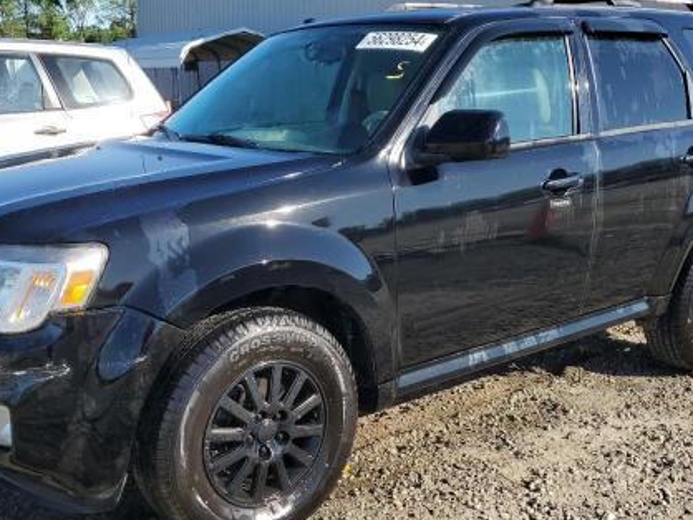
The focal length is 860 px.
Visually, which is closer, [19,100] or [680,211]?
[680,211]

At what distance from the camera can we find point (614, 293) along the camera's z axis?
4.22m

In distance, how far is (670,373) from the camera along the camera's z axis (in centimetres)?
492

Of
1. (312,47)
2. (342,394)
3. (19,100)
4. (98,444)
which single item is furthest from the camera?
(19,100)

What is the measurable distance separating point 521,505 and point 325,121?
5.66ft

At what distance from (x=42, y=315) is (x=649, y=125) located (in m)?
3.06

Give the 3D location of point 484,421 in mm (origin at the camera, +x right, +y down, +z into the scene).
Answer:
(672, 786, 4184)

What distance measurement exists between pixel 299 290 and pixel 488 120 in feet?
3.07

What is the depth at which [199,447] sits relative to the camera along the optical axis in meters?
2.79

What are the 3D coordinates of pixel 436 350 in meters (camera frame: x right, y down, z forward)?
(0.37, 0.37, 3.49)

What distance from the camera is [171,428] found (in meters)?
2.72

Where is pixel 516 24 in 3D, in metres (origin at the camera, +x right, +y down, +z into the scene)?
(0.74, -1.02, 3.80)

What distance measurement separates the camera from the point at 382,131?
10.9ft

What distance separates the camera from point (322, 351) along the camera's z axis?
3.04m

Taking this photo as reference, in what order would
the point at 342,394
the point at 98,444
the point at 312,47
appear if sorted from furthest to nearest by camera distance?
the point at 312,47, the point at 342,394, the point at 98,444

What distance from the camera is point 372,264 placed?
10.4ft

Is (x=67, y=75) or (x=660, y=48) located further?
(x=67, y=75)

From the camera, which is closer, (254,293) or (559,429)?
(254,293)

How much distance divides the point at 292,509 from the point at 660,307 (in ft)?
7.92

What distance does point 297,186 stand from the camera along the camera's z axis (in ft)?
9.95

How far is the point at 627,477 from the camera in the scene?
3633 millimetres

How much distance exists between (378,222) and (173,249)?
0.82 metres

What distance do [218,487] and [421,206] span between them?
50.7 inches
